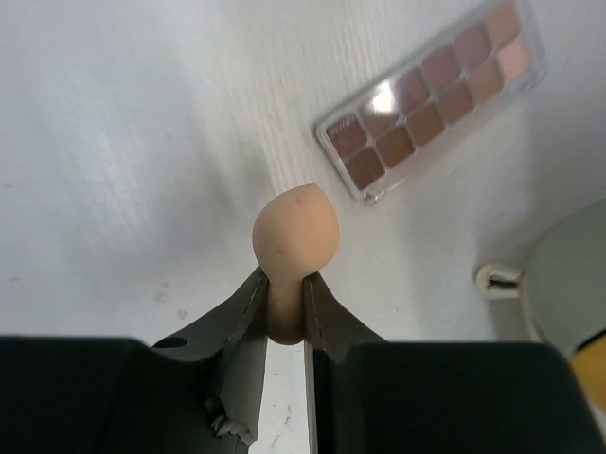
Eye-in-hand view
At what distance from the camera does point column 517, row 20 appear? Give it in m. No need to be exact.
0.20 meters.
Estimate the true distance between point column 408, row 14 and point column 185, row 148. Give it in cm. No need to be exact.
13 centimeters.
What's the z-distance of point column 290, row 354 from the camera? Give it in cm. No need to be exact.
23 centimeters.
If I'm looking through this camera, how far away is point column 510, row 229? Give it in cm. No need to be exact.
25 centimeters.
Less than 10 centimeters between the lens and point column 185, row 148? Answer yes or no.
No.
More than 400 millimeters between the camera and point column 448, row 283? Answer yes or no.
No.
